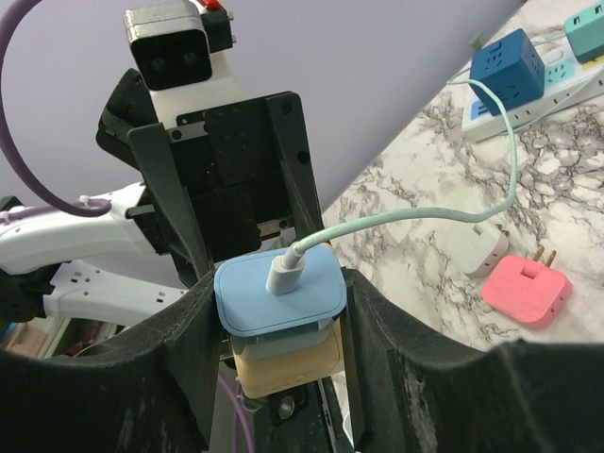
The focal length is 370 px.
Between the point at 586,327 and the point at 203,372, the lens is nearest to the point at 203,372.
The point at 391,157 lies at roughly 25 in from the camera.
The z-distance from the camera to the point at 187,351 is 3 in.
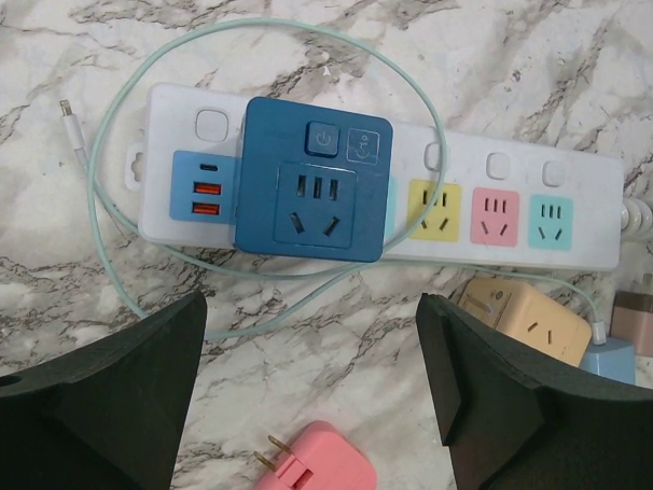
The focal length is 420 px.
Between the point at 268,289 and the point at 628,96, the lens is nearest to the point at 268,289.
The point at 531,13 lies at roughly 12 in from the camera.
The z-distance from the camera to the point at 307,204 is 6 in.
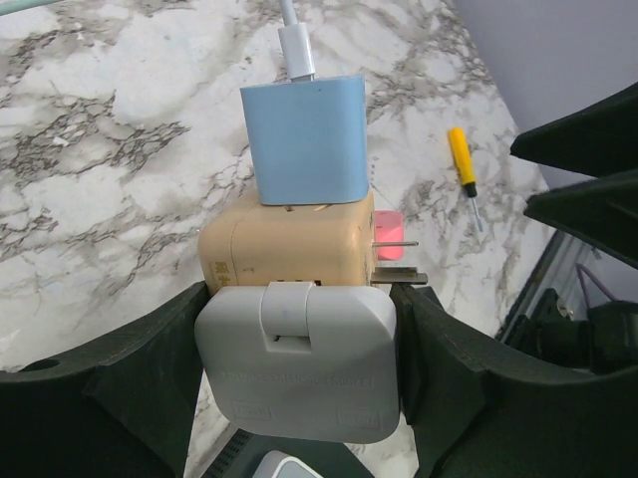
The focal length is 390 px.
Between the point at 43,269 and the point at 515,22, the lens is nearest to the point at 43,269.
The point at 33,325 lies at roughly 9 in from the camera.
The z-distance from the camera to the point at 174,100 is 12 in.
